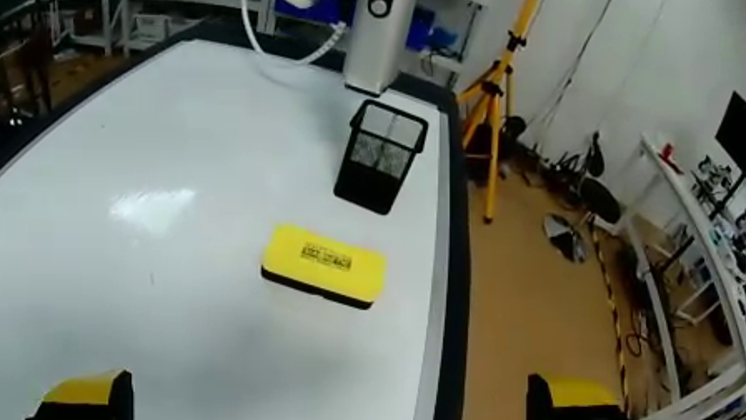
Question: Would the small black box-shaped holder at 385,142 make it through a 10 centimeters-wide passage?
Answer: yep

Question: Please, the length of the yellow rectangular block eraser at 305,260?
Answer: The estimated length of the yellow rectangular block eraser at 305,260 is 10.7 centimeters.

Question: What's the biggest dimension of the small black box-shaped holder at 385,142?
Answer: The length of the small black box-shaped holder at 385,142 is about 12.0 centimeters.

Question: Compute the depth of the small black box-shaped holder at 385,142 in camera coordinates.
Answer: The image puts the small black box-shaped holder at 385,142 at a depth of 34.6 centimeters.

